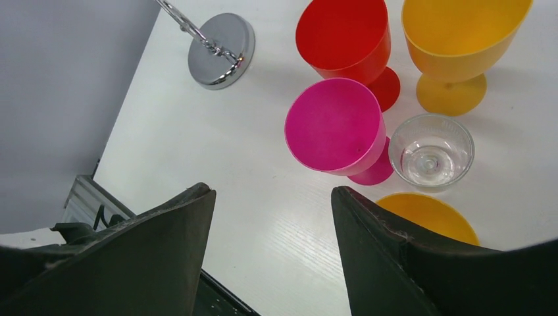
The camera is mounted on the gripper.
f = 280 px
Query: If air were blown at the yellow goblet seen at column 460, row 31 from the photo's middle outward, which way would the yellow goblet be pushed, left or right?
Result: Right.
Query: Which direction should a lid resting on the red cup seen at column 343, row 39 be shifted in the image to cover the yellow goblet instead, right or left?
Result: Right.
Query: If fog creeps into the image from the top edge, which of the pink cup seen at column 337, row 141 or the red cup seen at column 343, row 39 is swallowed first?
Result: The red cup.
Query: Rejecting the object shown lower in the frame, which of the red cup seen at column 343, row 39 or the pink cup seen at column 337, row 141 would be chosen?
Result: The red cup.
